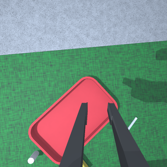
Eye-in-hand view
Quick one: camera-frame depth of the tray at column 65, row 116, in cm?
33.1 centimeters

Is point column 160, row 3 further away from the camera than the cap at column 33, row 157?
yes

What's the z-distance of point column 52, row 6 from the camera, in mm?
1060 millimeters

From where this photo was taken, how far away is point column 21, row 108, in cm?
34.1 centimeters

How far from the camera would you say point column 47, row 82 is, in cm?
34.0 centimeters

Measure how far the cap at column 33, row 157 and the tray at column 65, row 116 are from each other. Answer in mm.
157 millimeters

